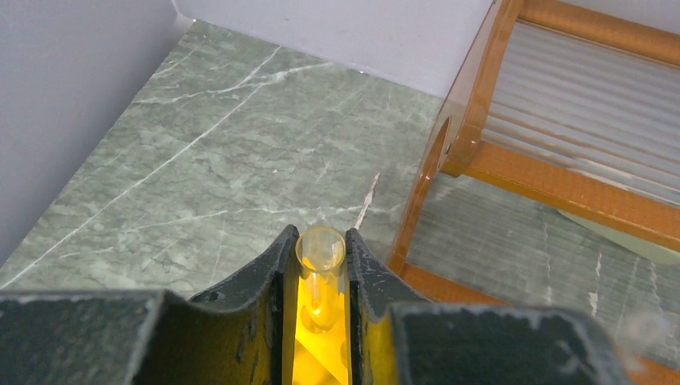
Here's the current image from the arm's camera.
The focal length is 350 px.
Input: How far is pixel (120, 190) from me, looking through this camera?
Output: 13.2in
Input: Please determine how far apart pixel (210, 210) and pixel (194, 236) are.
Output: 1.1in
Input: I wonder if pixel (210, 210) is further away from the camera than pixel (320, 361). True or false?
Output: true
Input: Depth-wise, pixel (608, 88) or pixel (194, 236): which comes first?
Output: pixel (608, 88)
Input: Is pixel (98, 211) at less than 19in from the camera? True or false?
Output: true
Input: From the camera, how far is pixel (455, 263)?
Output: 12.4in
